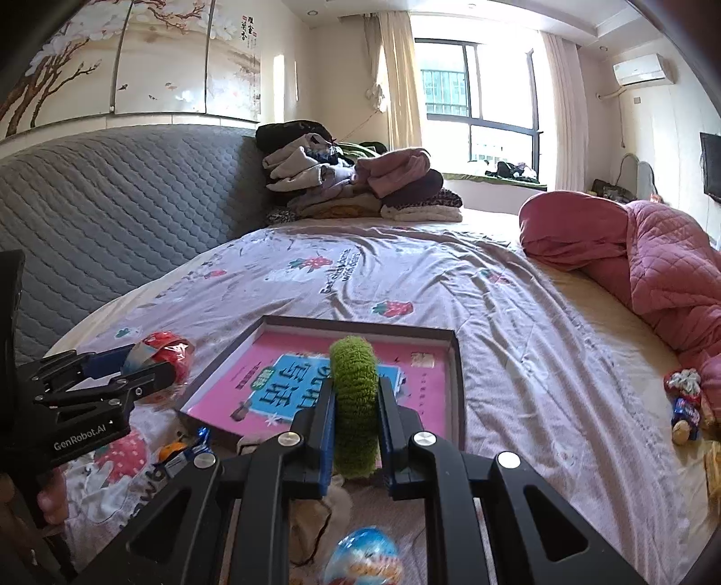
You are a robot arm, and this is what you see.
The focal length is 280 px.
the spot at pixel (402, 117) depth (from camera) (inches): 81.4
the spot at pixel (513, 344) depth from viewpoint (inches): 14.5
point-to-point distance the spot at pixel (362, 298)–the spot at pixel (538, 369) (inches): 13.1
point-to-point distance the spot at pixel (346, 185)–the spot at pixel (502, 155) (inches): 104.9
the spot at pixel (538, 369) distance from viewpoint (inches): 12.4
